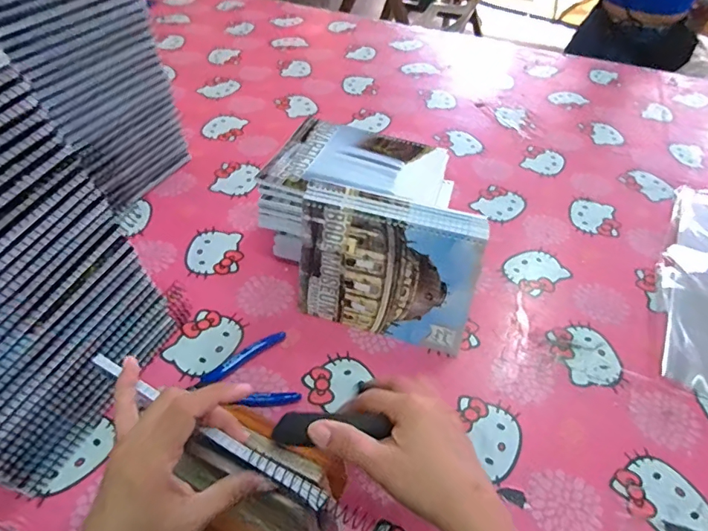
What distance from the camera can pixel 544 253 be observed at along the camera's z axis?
61.9cm

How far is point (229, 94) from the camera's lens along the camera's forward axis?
0.93 meters

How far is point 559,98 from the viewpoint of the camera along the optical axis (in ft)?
3.01

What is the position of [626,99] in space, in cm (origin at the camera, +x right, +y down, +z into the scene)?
(57.5, -35.0, 92.5)

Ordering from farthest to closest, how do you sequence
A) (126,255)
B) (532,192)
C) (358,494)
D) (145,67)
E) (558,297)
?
(532,192)
(145,67)
(558,297)
(126,255)
(358,494)

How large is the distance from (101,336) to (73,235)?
0.10 m

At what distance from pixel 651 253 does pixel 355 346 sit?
434 mm

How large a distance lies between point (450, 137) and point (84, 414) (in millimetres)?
672

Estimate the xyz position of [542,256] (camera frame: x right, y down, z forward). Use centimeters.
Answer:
(26.1, -1.3, 61.6)

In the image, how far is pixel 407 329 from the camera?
52.5 cm

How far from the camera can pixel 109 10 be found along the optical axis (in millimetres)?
580

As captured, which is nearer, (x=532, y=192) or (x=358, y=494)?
(x=358, y=494)

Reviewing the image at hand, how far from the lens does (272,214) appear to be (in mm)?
548

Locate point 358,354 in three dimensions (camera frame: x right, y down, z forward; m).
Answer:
(0.007, 0.101, 0.522)

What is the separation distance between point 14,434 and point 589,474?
1.661 ft

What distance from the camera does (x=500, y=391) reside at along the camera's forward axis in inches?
19.14

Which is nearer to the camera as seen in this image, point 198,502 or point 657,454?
point 198,502

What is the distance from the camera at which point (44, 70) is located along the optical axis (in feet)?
1.76

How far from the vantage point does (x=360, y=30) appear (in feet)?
3.77

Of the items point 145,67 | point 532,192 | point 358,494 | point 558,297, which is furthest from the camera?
point 532,192

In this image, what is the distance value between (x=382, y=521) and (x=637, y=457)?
0.851 ft

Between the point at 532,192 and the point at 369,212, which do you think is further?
the point at 532,192

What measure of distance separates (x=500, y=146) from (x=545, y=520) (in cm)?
60.6
